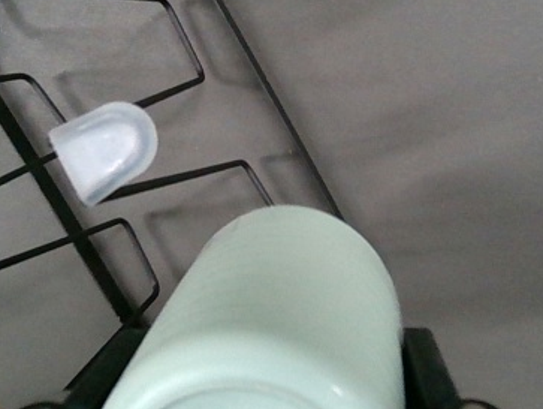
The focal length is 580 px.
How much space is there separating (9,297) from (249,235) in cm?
21.6

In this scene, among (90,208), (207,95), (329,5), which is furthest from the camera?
(90,208)

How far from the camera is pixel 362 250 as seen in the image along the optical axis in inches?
7.06

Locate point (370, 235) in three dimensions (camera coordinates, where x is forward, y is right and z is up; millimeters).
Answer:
(299, 51, -16)

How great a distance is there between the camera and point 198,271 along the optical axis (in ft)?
0.55

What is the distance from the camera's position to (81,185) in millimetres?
144

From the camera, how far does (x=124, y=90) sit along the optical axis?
297 millimetres

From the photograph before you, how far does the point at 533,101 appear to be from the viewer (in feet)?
0.88

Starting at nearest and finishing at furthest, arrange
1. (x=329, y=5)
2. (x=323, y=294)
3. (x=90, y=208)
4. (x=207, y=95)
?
1. (x=323, y=294)
2. (x=329, y=5)
3. (x=207, y=95)
4. (x=90, y=208)

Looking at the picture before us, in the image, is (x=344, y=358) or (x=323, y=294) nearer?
(x=344, y=358)

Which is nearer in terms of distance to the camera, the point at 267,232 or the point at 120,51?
the point at 267,232

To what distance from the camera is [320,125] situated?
11.28 inches

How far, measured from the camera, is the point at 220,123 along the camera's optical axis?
0.29m

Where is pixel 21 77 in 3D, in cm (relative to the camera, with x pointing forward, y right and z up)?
(30.1, -12.9, 6.6)

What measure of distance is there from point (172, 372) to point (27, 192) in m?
0.24

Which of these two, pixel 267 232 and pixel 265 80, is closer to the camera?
pixel 267 232

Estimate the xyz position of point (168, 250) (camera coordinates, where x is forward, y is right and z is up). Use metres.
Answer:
(0.317, -0.055, -0.024)

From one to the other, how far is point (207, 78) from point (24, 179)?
0.377 ft

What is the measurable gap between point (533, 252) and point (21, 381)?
29.5 cm

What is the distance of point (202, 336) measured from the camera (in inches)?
4.79

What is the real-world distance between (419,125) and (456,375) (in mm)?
136

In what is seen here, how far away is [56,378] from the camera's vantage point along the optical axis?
13.72 inches

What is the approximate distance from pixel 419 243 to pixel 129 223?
0.15m
